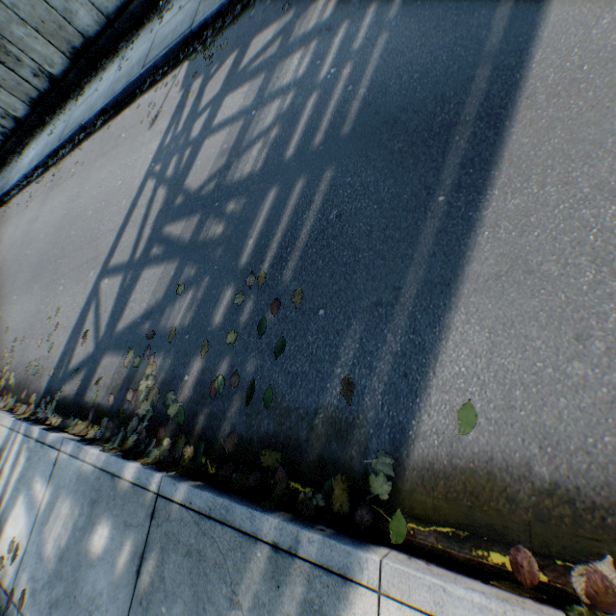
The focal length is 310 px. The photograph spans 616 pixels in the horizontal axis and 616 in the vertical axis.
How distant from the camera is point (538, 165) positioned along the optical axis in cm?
194

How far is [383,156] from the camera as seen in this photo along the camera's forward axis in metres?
2.64

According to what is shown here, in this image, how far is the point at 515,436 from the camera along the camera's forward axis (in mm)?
1561

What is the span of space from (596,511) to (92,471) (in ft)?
12.6

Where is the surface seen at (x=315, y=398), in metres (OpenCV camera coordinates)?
(0.05, 0.66, 2.23)

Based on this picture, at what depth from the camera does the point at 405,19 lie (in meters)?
3.08

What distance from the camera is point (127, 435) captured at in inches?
128

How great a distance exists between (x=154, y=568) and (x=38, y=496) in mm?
2224

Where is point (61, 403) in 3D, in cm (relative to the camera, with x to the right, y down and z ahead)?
(-345, 134, 430)

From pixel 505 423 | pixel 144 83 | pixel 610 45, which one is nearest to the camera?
pixel 505 423

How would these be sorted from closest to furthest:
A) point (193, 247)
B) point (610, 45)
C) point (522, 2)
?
point (610, 45), point (522, 2), point (193, 247)

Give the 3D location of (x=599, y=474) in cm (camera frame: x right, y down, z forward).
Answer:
(129, 74, 136)

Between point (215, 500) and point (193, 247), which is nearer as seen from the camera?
point (215, 500)

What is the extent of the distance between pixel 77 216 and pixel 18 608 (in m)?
6.72

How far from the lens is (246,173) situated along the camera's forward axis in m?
3.71

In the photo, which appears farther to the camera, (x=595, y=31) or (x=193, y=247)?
(x=193, y=247)

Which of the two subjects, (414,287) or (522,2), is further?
(522,2)

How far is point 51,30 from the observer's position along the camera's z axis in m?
9.36

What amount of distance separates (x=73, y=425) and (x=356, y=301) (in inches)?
157

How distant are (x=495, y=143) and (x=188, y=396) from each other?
10.7 feet

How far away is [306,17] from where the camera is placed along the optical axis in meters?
4.20

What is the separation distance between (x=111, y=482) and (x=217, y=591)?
5.07 ft

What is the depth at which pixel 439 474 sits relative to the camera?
1.68 metres
